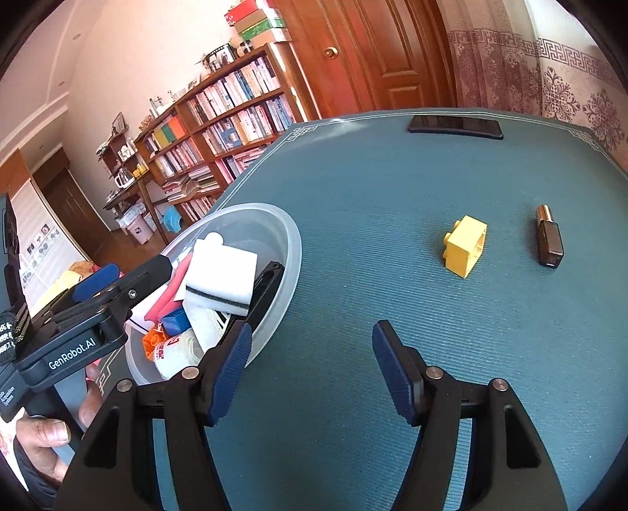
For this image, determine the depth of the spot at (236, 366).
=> 3.6 inches
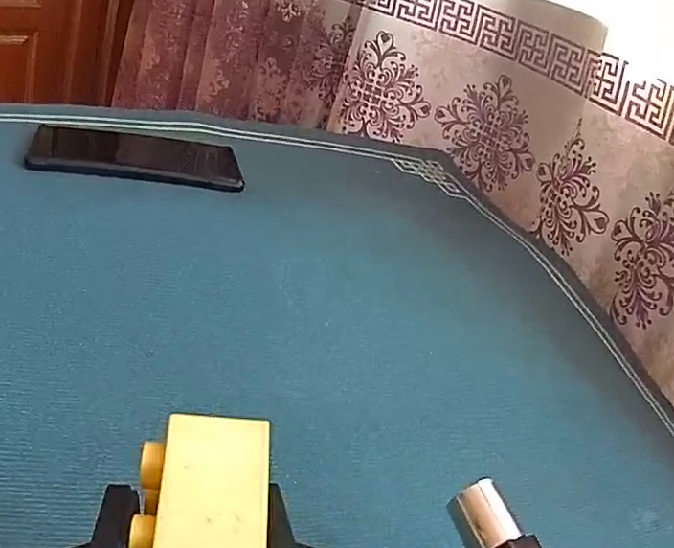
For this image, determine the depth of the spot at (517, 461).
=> 11.2 inches
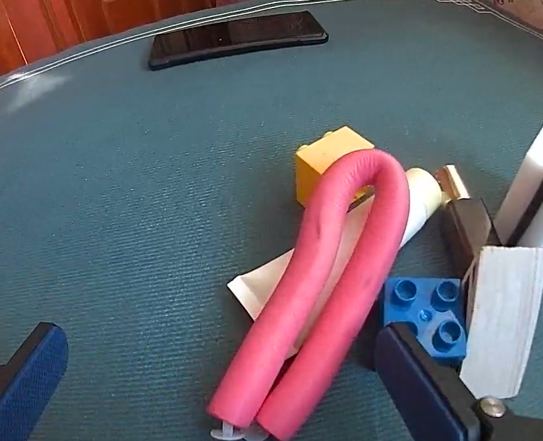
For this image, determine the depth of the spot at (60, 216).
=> 7.8 inches
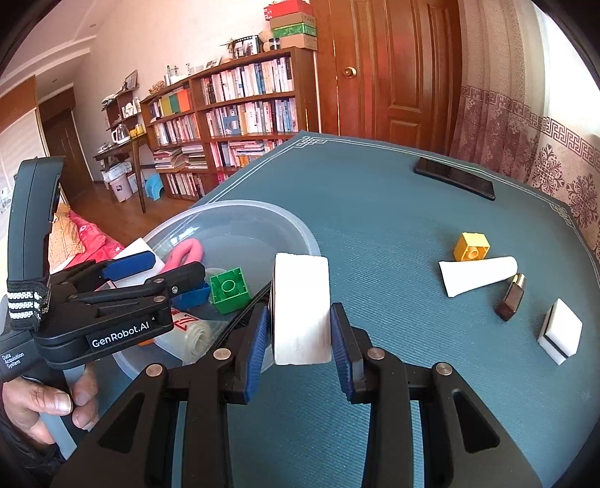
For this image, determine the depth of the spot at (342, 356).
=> 3.2 inches
